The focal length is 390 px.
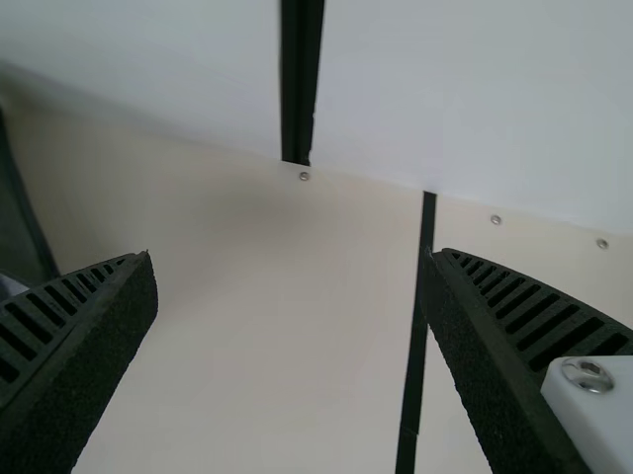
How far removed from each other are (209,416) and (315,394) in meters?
0.103

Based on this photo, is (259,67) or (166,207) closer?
(259,67)

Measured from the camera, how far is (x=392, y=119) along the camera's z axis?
0.428 meters

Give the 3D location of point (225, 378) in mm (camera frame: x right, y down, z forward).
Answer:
(-92, 142, 387)

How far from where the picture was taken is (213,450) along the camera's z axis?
0.355m

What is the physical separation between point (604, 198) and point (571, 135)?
0.388 ft

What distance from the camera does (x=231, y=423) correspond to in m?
0.368

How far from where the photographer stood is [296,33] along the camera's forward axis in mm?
362

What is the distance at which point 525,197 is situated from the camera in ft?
1.594

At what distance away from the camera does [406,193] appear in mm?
512

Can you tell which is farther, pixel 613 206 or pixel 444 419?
pixel 613 206

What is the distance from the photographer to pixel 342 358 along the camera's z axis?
0.404 m

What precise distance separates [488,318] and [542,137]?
0.397 m

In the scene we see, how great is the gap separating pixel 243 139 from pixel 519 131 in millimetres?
324

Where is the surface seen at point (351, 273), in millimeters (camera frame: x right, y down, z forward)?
(40, 43, 452)

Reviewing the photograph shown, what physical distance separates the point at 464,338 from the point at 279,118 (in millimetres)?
415

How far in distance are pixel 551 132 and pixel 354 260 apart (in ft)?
0.810

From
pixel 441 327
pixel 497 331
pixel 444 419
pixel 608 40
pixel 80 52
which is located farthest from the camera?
pixel 80 52

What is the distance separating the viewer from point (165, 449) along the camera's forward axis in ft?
1.158

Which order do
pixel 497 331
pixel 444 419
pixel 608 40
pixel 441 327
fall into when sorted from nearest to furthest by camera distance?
pixel 497 331
pixel 441 327
pixel 608 40
pixel 444 419

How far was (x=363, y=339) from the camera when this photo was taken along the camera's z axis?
1.364 feet

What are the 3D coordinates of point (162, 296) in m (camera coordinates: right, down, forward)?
(-0.168, 0.066, 0.422)

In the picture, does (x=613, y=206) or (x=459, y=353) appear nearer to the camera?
(x=459, y=353)
